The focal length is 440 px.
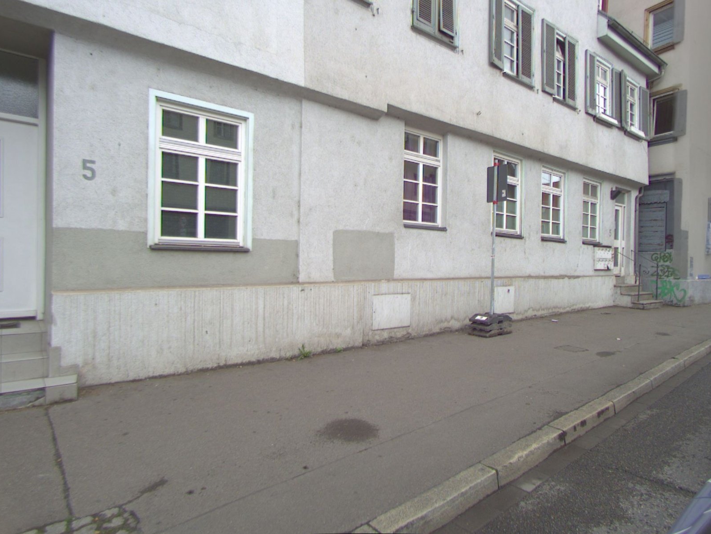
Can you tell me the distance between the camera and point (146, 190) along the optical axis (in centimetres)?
492

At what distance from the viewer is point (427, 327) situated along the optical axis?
24.7 feet

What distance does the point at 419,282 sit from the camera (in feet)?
24.2

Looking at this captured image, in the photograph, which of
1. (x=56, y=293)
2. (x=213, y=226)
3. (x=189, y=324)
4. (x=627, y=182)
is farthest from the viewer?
(x=627, y=182)

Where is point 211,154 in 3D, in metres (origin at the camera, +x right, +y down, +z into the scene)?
(-1.75, -1.32, 5.39)

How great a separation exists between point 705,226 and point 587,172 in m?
5.49

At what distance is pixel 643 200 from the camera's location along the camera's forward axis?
1409 centimetres

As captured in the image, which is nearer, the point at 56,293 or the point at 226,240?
the point at 56,293

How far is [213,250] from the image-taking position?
537cm

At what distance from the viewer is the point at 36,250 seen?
200 inches

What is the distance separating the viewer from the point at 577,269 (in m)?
11.0

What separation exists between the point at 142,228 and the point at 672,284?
14.8 m

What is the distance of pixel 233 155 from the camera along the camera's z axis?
5596mm

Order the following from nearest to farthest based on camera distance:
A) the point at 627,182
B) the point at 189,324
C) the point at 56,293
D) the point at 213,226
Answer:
the point at 56,293
the point at 189,324
the point at 213,226
the point at 627,182

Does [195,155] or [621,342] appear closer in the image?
[195,155]

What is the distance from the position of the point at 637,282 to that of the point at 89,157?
13.8 m

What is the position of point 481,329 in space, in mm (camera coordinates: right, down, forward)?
(2217, 1052, 7720)

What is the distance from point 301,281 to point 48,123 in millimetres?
3244

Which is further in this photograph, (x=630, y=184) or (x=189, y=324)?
(x=630, y=184)

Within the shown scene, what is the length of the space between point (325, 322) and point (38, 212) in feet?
11.7

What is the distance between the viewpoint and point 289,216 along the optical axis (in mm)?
6009

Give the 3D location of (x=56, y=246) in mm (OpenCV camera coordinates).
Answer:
(-2940, -195, 4419)

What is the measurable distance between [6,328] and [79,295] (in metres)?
0.93
